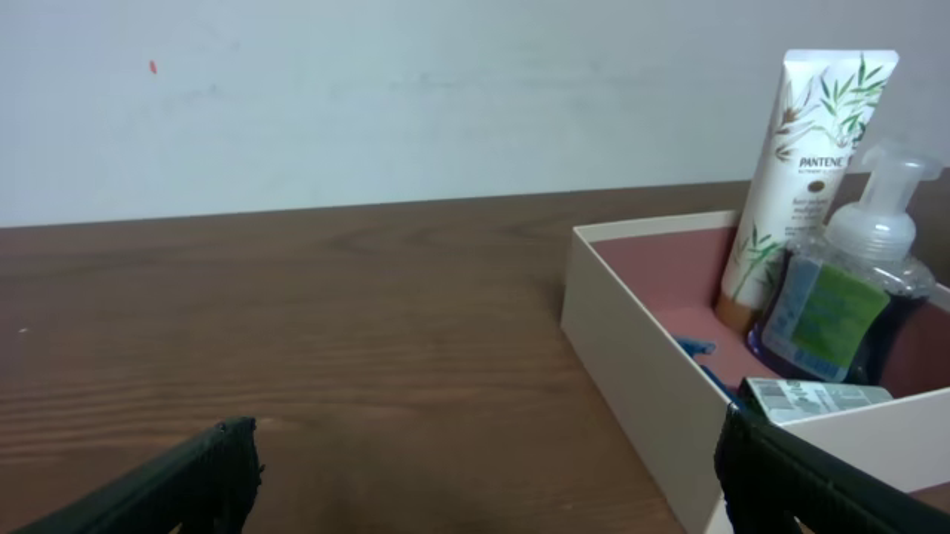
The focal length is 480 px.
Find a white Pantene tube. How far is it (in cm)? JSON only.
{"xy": [833, 82], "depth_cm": 29.8}
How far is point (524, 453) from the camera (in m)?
0.293
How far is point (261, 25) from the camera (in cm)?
49.3
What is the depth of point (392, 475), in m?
0.280
